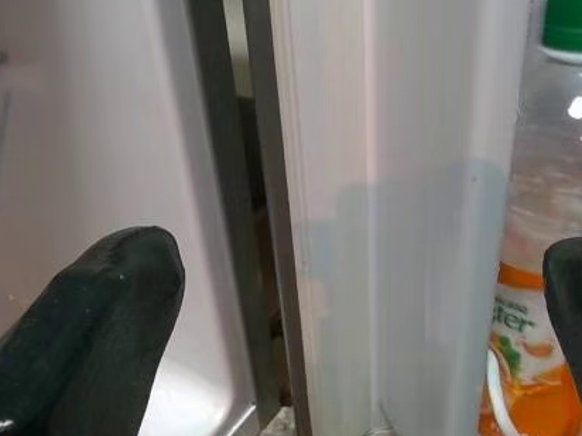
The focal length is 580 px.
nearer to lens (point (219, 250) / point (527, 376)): point (527, 376)
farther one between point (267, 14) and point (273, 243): point (273, 243)
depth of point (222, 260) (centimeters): 26.8
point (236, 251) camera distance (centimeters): 26.6
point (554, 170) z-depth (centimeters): 18.0
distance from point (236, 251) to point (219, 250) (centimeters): 0.8
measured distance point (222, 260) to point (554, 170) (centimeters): 15.0
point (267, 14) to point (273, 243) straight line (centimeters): 9.6
